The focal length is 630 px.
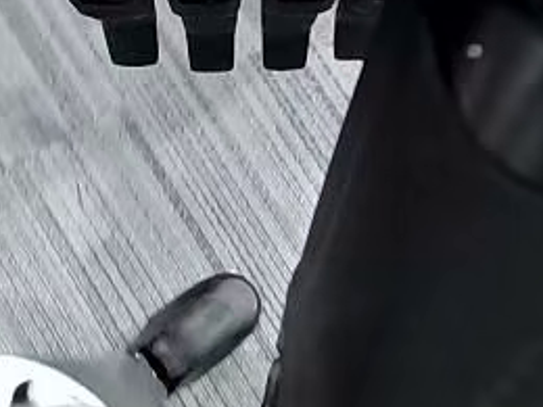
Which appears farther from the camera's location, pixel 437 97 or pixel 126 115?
pixel 126 115

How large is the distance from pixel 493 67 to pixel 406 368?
0.111 ft

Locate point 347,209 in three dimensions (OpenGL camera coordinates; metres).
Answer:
(0.008, -0.001, -0.069)

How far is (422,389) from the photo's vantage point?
7.0 cm

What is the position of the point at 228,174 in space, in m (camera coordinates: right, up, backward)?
(-0.042, 0.029, -0.604)

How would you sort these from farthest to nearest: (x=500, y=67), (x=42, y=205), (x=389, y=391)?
(x=42, y=205)
(x=389, y=391)
(x=500, y=67)

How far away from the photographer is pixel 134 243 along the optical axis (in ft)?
1.940

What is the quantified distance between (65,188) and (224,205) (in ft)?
0.493

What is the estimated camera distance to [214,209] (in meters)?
0.600

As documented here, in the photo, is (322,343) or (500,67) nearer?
(500,67)

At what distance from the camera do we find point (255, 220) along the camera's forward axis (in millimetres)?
602

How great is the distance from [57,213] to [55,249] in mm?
33

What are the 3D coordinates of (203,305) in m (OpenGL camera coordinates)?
(-0.063, -0.091, -0.586)

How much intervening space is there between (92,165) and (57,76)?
0.096 metres

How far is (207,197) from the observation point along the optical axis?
600mm

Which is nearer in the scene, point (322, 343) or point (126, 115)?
point (322, 343)

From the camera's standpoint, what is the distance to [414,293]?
64mm

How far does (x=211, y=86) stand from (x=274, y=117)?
0.226ft

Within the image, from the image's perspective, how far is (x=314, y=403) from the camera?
0.082 metres

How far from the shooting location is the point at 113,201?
0.593 m

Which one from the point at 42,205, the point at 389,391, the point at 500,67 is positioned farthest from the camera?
the point at 42,205

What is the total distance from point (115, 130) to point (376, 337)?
1.837ft

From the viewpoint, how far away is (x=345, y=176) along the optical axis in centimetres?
7.0
